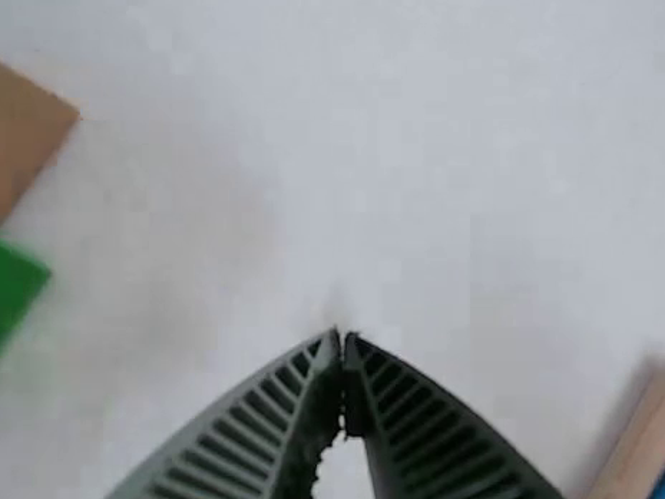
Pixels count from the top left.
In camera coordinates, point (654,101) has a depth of 7.9in.
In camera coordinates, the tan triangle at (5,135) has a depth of 6.0in.
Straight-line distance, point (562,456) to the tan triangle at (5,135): 6.4in.
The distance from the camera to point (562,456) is 7.0in.
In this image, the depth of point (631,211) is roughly 7.6in.
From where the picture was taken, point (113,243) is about 6.3in away.
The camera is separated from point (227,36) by 6.8in.
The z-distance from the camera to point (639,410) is 7.2in.
